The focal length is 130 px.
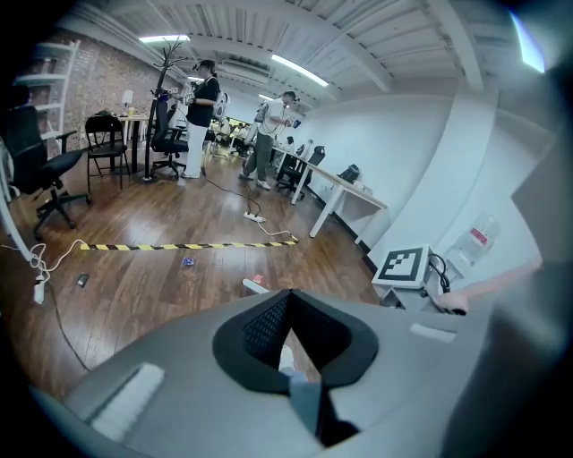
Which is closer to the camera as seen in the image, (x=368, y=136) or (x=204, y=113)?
(x=204, y=113)

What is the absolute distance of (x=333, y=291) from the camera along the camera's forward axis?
3.478 ft

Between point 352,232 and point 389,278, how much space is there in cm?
232.0

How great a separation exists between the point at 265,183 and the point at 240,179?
48.8 cm

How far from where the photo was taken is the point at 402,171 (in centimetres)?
150.0

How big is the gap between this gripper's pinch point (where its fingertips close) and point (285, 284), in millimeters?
921

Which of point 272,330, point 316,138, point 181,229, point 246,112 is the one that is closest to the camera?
point 272,330

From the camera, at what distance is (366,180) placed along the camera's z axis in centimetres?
207.7

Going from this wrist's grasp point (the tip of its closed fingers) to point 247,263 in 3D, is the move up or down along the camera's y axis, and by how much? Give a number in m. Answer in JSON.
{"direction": "down", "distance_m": 0.237}

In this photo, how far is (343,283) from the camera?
1185 mm

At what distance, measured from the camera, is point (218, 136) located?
9.706 feet

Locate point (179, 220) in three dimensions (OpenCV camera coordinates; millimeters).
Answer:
(-948, -39, 1010)

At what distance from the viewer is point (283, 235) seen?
4.803ft

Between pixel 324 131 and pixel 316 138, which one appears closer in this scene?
pixel 324 131

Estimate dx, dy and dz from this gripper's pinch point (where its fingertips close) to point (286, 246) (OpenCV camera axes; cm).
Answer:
(-0.9, 16.1, 122.3)

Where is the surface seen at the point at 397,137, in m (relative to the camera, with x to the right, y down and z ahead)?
(1.720, -1.375, 1.539)

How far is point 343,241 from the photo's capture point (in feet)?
6.388

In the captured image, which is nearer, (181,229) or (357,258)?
(181,229)

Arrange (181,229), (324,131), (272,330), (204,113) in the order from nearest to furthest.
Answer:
1. (272,330)
2. (181,229)
3. (204,113)
4. (324,131)

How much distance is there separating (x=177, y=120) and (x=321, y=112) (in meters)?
4.813

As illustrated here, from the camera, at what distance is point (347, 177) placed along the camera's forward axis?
2231 mm

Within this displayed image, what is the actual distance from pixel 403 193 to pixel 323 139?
9.341 ft

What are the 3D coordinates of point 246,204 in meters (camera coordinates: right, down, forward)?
(-0.525, -0.269, 1.707)

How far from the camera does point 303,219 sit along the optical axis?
2018mm

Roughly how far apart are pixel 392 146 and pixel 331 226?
1.671 meters

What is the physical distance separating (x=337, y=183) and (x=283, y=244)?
0.864 m

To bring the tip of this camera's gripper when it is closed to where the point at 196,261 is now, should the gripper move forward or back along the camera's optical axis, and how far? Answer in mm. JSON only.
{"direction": "forward", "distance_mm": 689}
